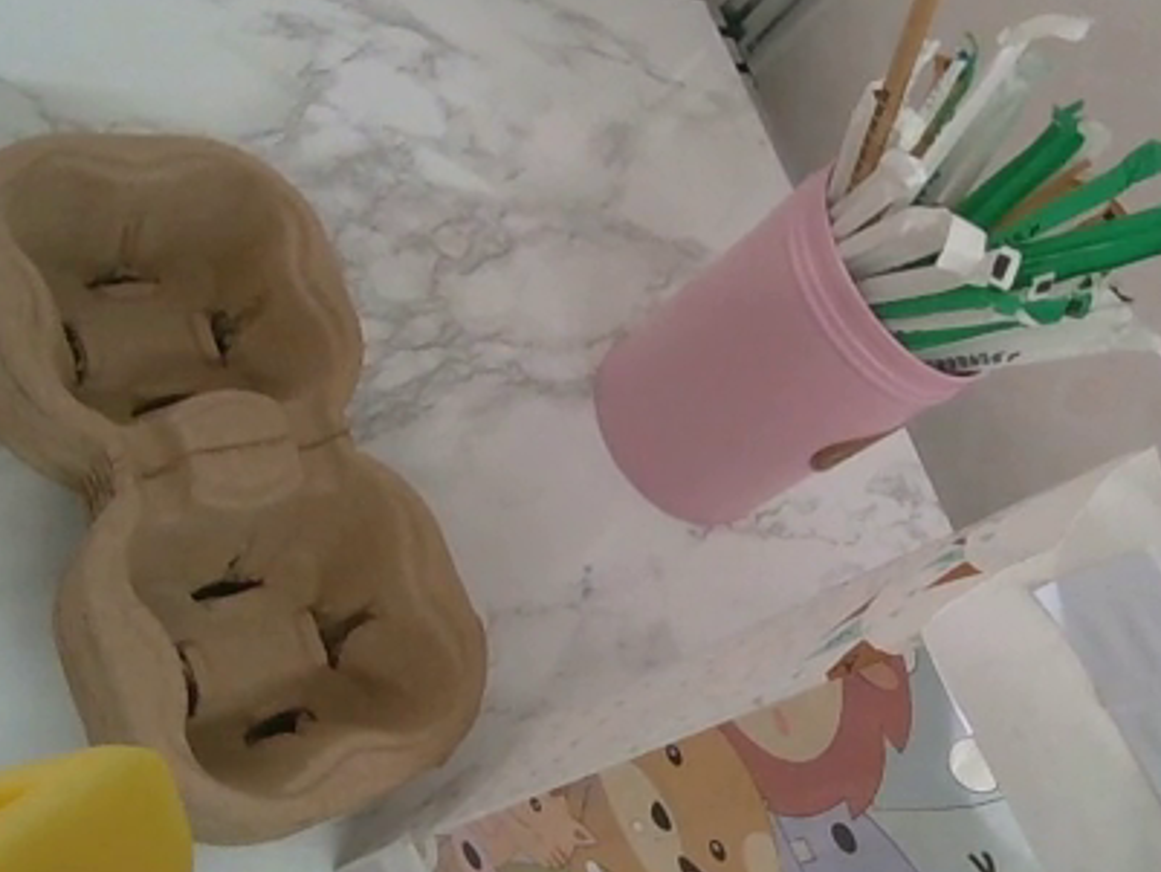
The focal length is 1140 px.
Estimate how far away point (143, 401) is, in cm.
35.8
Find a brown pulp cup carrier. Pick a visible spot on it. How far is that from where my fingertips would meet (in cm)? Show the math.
Where the fingertips would meet: pixel (754, 818), depth ≈ 9.5 cm
Brown pulp cup carrier: pixel (267, 627), depth ≈ 35.4 cm
Ahead = object depth - fingertip depth = 35.4 - 9.5 = 25.9 cm
Right of the fingertips ≈ -15.0 cm
Down from the fingertips ≈ 2.1 cm
Distance = √(ahead² + right² + down²) = √(25.9² + (-15.0)² + 2.1²) = 30.0 cm
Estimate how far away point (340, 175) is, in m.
0.491
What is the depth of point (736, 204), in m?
0.675
